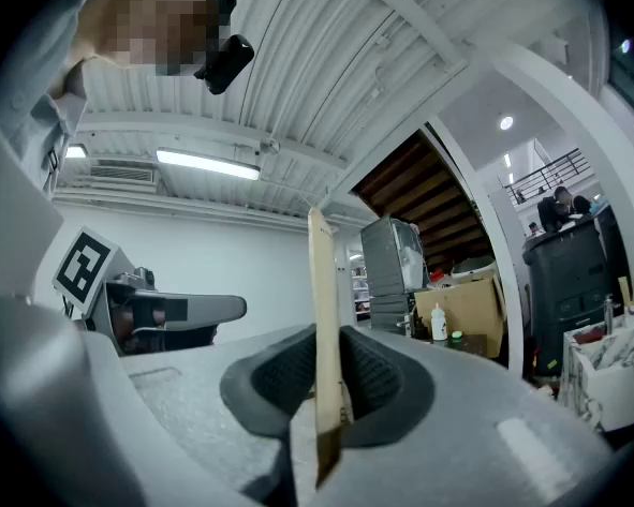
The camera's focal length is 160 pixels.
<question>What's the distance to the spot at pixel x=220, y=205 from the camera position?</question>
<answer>2.302 m</answer>
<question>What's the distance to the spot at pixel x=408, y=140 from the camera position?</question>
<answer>1.556 m</answer>
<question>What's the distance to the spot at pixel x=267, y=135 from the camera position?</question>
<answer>1.520 m</answer>
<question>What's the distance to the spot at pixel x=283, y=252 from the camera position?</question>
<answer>3.087 m</answer>
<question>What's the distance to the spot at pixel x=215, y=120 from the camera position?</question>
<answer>1.259 m</answer>
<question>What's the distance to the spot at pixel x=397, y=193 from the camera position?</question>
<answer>2.150 m</answer>
